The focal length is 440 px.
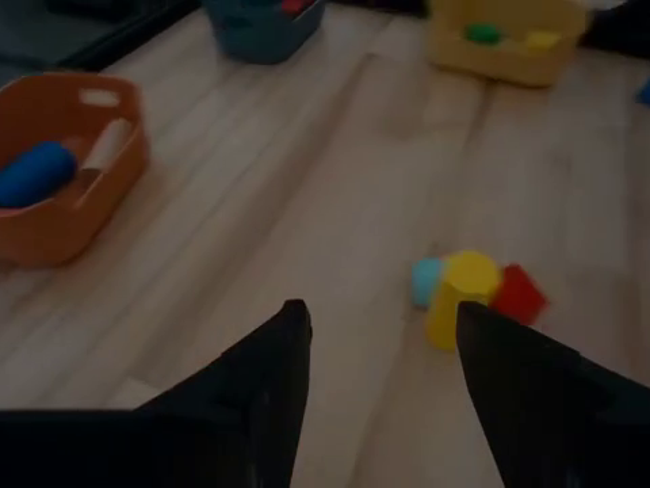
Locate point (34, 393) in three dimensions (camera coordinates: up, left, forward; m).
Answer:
(-0.080, 0.156, 0.242)

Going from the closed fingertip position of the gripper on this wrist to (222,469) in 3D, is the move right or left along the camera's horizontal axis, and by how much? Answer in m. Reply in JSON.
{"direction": "left", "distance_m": 0.028}

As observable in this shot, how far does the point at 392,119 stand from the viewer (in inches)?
15.97

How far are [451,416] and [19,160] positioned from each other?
1.101 ft

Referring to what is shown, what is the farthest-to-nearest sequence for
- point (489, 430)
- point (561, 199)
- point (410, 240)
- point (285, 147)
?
point (285, 147) → point (561, 199) → point (410, 240) → point (489, 430)

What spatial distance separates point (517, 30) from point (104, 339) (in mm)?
492

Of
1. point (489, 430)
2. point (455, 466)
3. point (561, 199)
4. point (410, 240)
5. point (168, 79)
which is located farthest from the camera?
point (168, 79)

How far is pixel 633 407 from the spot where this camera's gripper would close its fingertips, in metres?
0.06

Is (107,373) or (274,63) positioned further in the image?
(274,63)

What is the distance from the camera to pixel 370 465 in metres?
0.21

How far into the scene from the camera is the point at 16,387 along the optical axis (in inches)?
9.63

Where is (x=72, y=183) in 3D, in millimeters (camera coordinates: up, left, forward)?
(46, 192, 344)

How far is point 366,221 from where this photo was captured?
321mm

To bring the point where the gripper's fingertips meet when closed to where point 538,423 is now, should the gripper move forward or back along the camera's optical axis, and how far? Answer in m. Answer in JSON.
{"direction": "back", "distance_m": 0.040}

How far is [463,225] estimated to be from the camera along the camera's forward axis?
0.32 meters

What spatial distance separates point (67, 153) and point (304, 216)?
0.18m

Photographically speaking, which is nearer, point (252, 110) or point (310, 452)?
point (310, 452)

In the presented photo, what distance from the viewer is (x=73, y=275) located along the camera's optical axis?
29.3 cm

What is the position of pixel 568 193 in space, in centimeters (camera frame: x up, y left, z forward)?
(4.0, -19.3, 33.7)

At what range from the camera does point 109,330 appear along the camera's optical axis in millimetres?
267

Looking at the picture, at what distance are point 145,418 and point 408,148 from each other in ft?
1.20

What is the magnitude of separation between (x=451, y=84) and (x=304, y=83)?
5.99 inches

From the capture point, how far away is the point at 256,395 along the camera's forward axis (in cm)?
6.3

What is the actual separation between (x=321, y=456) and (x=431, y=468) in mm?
54

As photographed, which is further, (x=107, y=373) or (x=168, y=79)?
(x=168, y=79)

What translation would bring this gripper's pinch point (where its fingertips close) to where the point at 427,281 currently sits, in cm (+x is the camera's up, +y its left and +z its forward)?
(-0.2, -4.6, 15.5)

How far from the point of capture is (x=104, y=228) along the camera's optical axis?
12.62 inches
